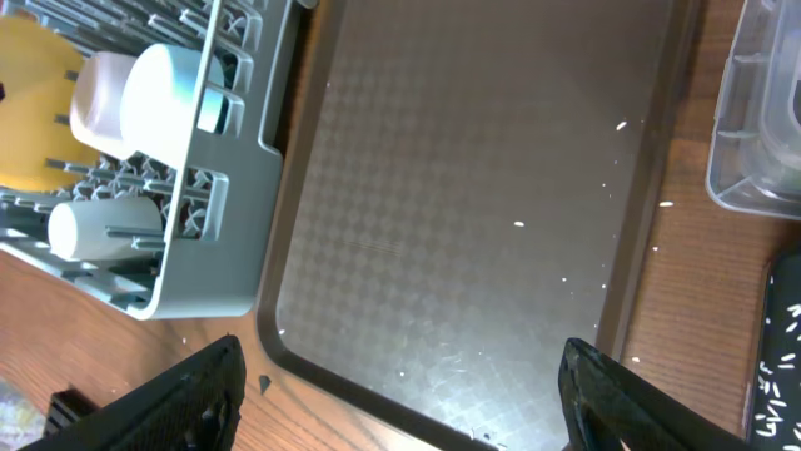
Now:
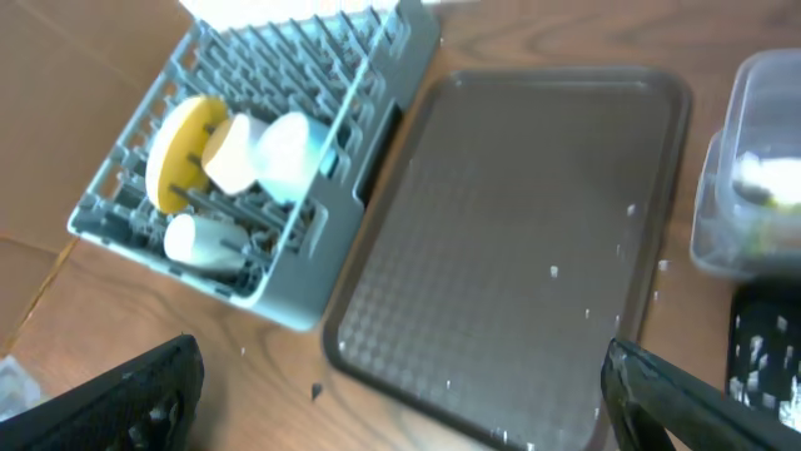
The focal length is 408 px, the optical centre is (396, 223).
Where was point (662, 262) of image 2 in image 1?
[665, 200]
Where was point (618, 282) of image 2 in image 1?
[605, 234]
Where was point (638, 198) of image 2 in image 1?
[632, 108]
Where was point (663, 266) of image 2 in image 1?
[666, 204]
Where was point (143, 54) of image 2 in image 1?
out of view
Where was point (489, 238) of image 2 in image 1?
[435, 184]
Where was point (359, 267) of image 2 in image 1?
[287, 235]
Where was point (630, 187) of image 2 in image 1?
[622, 91]
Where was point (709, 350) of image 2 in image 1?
[727, 322]
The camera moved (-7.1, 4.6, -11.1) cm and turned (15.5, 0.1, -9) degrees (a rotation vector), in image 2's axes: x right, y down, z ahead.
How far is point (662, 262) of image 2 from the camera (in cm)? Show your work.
Match in image 1: (665, 200)
Lens distortion: small
Without the rotation = (665, 200) rotated by (-15.5, -0.1, 9) degrees = (665, 356)
Shift in y = 356 - 262 = 94 px
Pixels from centre = 356 - 223 = 133 px
Depth = (focal length × move down - pixels from centre × move ahead) / shift = (408 × 4.6 - 133 × (-11.1)) / 94 = (1876.8 - (-1476.3)) / 94 = 3353.1 / 94 = 35.7 cm
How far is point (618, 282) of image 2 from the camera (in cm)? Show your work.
Match in image 1: (605, 234)
Lens distortion: small
Without the rotation = (605, 234) rotated by (-15.5, -0.1, 9) degrees = (602, 383)
Shift in y = 383 - 282 = 101 px
Pixels from centre = 383 - 223 = 160 px
Depth = (focal length × move down - pixels from centre × move ahead) / shift = (408 × 4.6 - 160 × (-11.1)) / 101 = (1876.8 - (-1776)) / 101 = 3652.8 / 101 = 36.2 cm
